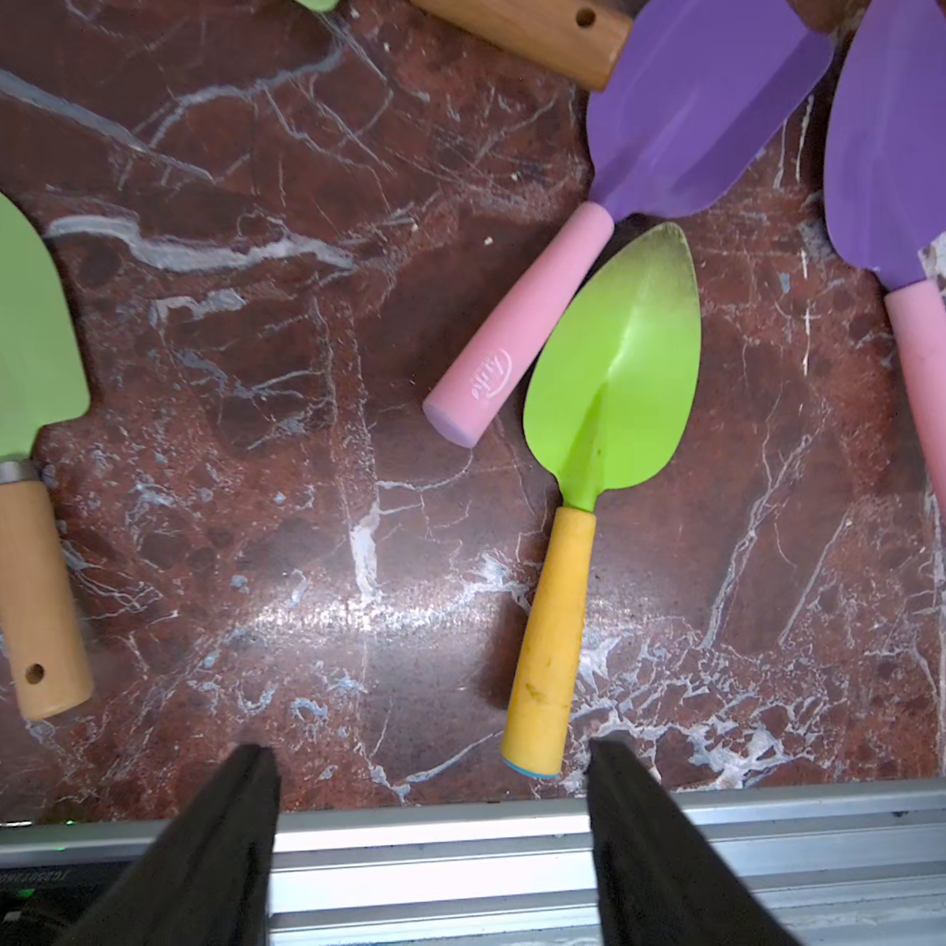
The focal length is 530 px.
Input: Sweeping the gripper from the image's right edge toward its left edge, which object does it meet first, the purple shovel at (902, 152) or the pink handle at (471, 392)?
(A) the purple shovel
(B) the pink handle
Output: (A) the purple shovel
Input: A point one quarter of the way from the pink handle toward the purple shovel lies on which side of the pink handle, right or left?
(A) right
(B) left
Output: (A) right
